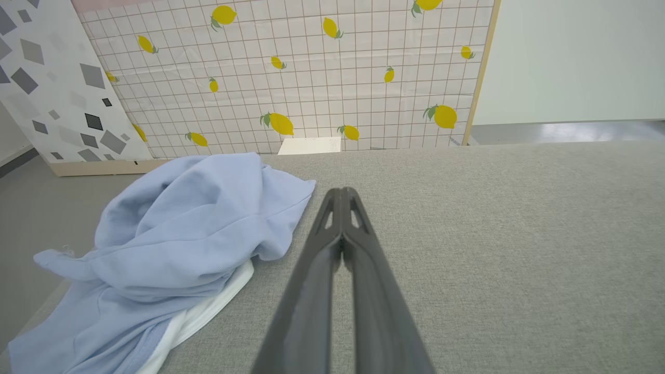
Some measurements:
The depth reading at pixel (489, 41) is 744 millimeters.
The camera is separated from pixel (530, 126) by 1096 millimeters.
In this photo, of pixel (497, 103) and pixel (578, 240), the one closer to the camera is pixel (578, 240).
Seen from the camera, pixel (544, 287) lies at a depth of 211 millimeters.
